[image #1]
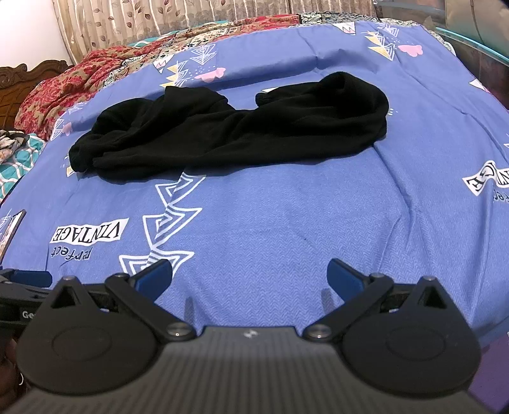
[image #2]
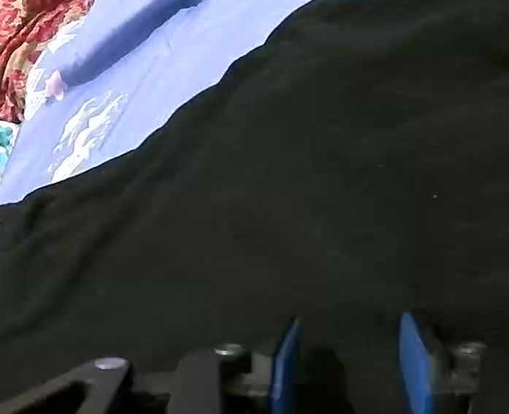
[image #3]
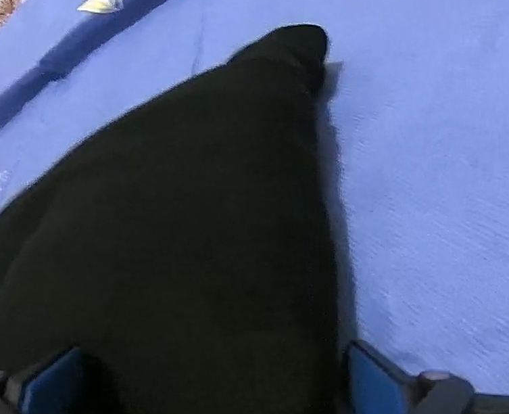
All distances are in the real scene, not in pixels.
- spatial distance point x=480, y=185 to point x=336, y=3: 7.3 inches
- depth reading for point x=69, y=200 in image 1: 13.4 inches
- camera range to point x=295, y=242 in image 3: 5.7 inches
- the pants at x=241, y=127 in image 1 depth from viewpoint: 12.5 inches
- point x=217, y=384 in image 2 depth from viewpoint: 3.4 inches
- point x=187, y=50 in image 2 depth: 20.9 inches
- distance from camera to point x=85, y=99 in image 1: 30.2 inches
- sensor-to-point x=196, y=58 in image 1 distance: 22.2 inches
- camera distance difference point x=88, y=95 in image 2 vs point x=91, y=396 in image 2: 26.5 inches
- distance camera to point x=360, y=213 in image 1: 7.8 inches
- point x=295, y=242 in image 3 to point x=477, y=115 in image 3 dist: 3.8 inches
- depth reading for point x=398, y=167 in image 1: 8.7 inches
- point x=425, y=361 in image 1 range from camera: 1.4 inches
